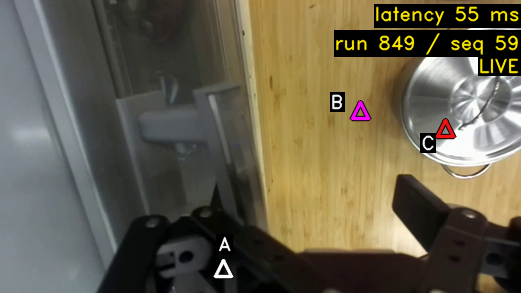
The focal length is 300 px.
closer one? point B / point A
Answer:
point A
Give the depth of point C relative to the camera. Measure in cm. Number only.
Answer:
27.0
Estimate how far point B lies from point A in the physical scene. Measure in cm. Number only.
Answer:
28.2
